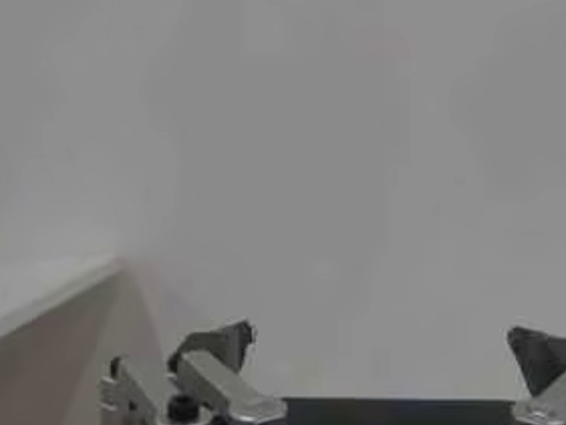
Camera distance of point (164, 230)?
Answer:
76.2 cm
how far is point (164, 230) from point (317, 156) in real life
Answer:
19.4 cm
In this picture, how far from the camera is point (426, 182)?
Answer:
67.9 cm
